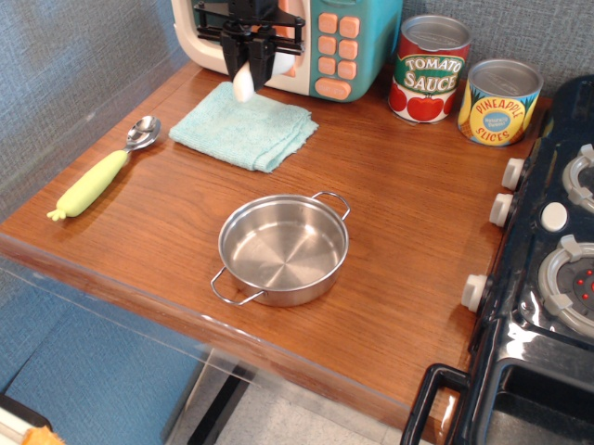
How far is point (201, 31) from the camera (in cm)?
51.1
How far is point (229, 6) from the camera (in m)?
0.478
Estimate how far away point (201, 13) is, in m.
0.502
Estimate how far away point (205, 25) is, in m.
0.511
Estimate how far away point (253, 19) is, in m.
0.477
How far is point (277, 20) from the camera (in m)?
0.479
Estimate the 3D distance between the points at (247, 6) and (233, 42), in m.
0.036
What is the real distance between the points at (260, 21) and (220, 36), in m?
0.042
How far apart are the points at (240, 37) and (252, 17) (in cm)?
2.9
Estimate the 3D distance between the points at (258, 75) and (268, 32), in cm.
4.0
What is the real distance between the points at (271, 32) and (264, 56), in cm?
2.1
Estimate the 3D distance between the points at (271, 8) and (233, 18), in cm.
3.8
